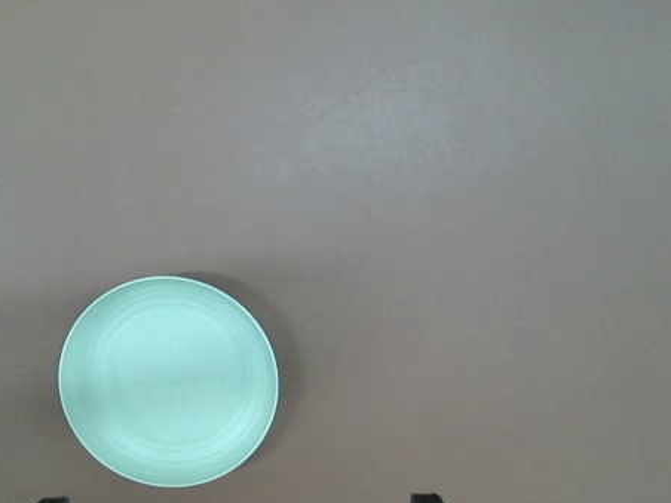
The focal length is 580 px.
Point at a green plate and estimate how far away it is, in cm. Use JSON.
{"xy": [168, 382], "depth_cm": 60.5}
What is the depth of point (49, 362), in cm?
61.0
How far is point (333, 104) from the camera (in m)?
0.560
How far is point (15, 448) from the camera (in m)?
0.629
